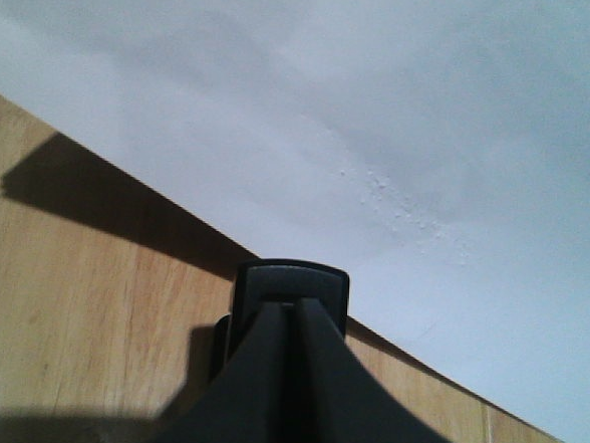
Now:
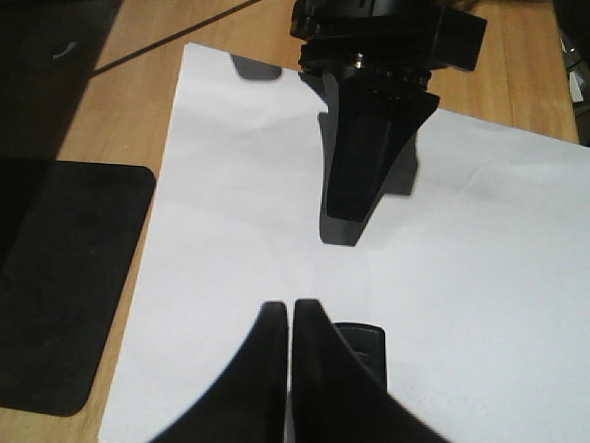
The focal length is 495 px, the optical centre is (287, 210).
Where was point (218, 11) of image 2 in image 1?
out of view
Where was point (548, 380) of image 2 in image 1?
[494, 364]
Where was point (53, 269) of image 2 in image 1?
out of view
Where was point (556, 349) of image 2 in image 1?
[503, 328]
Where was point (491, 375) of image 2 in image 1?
[432, 354]
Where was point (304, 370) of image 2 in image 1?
on the gripper
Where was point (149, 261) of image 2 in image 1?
out of view
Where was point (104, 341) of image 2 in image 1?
out of view
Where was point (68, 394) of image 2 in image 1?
out of view
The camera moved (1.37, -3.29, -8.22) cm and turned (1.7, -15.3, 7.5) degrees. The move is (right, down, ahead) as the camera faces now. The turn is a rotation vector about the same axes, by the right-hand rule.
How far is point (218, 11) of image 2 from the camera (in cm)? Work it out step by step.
In image 1: out of view, so can't triangulate
Depth ≈ 43.0 cm
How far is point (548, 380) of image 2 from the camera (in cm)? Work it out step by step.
In image 1: (494, 364)
Lens distortion: small
Without the rotation = (494, 364) rotated by (-1.7, 15.3, -7.5) degrees = (701, 366)
Disparity in x = 701 - 548 = 153 px
Pixels from centre = 701 - 287 = 414 px
Depth = (focal length × move right - pixels from centre × move ahead) / disparity = (495 × 1.37 - 414 × (-8.22)) / 153 = (678.15 - (-3403.08)) / 153 = 4081.23 / 153 = 26.7 cm
